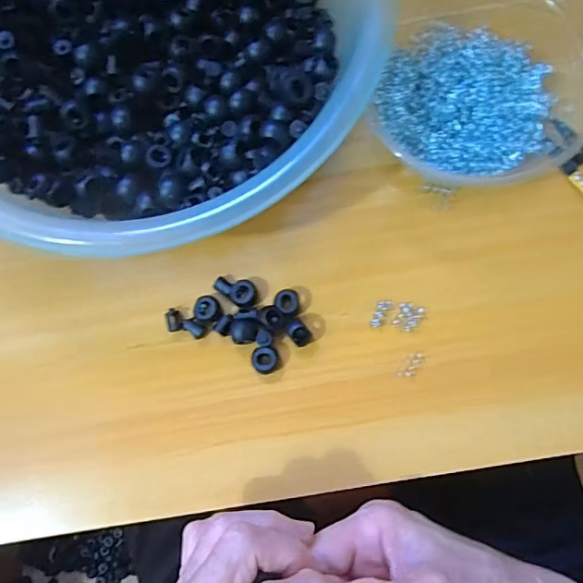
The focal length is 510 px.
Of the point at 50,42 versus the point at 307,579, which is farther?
the point at 50,42

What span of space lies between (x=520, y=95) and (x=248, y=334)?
22.1 cm

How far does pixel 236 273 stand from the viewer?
336 mm

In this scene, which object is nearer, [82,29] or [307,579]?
[307,579]

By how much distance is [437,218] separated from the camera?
33.3cm

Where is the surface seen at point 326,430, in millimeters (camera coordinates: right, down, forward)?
(22, 85, 314)

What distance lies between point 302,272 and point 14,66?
0.657 ft

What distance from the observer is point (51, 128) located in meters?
0.307

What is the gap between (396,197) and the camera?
13.48 inches

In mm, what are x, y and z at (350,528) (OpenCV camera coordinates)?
(31, 125, 268)

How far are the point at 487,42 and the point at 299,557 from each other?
317 mm

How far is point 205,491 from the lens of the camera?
0.305m

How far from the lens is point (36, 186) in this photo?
280 millimetres

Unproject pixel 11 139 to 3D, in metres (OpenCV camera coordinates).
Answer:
(-0.157, -0.085, 0.289)

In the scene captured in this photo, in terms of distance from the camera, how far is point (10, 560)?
2.440 ft

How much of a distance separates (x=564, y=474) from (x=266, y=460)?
25.3 cm

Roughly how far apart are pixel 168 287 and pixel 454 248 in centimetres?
18.5

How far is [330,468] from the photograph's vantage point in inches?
12.20

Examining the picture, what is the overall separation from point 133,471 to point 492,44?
345 mm

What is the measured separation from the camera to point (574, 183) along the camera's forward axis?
33.3 centimetres
